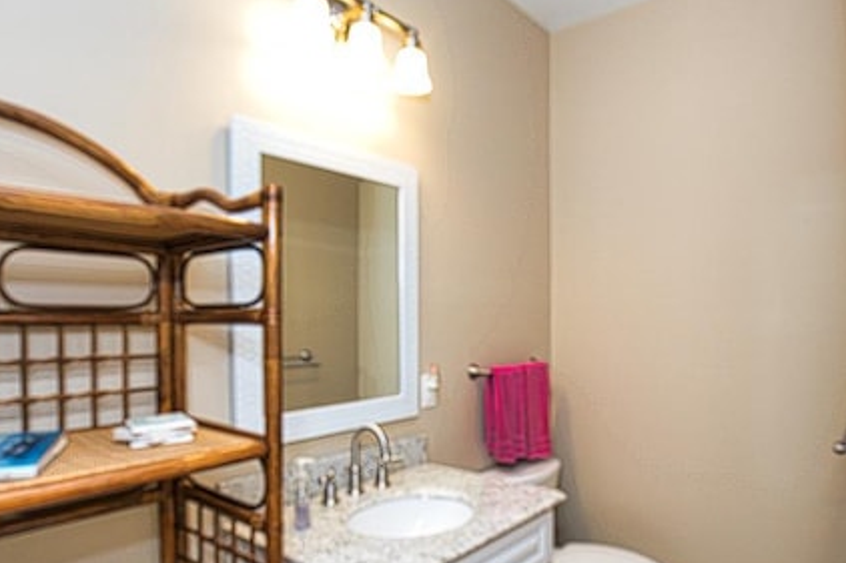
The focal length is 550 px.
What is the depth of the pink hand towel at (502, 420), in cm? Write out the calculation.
Endpoints: (503, 364), (505, 465)
Actual size: about 39.3 cm
Apparent size = sqrt((505 - 503)^2 + (465 - 364)^2) = 101 px
Depth = focal length * actual size / apparent size = 550 * 39.3 / 101 = 214.0 cm
